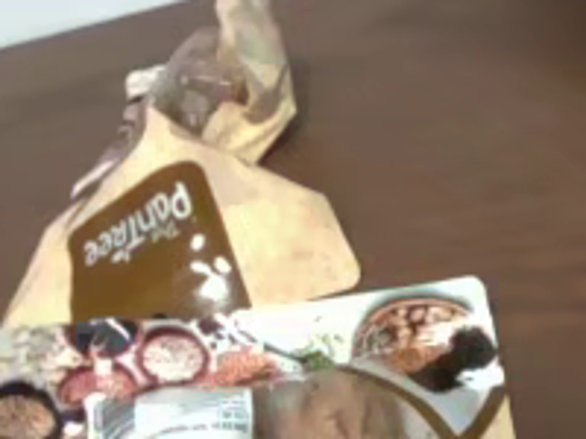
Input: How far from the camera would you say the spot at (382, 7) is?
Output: 550 millimeters
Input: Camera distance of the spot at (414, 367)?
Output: 302 millimeters
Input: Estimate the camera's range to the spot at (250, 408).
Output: 270 millimeters
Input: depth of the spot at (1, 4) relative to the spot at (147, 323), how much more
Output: 364 millimeters
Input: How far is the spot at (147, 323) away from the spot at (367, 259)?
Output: 109 millimeters
